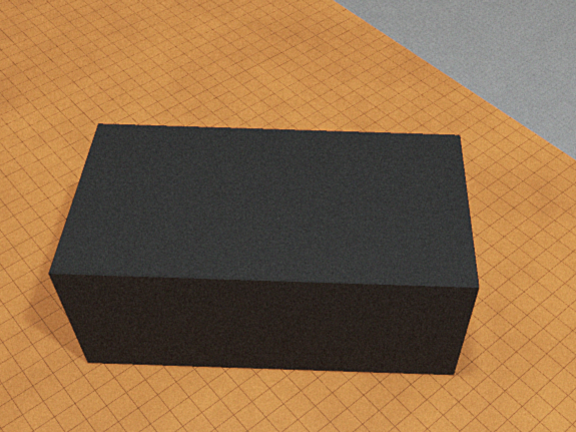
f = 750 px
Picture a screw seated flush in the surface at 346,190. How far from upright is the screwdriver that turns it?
0°.
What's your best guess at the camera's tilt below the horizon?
48°.
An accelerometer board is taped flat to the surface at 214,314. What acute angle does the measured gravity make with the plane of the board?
0°.
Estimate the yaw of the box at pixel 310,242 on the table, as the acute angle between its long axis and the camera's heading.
85°.
